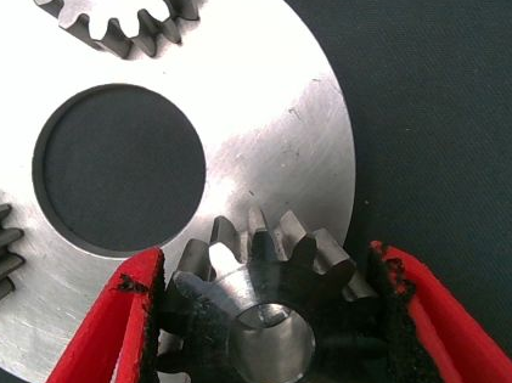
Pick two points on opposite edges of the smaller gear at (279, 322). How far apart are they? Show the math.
Real span ≈ 3.8 cm
Opposite edges: (162, 319), (371, 325)
Span in pixels = sqrt((371 - 162)^2 + (325 - 319)^2) = 209 px
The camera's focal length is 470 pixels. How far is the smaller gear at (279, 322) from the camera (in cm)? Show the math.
Distance = focal length * real span / span in pixels = 470 * 3.8 / 209 = 8.5 cm
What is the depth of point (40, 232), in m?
0.137
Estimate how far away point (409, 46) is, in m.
0.143
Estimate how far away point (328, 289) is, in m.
0.082
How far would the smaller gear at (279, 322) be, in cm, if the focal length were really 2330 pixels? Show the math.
Distance = focal length * real span / span in pixels = 2330 * 3.8 / 209 = 42.4 cm
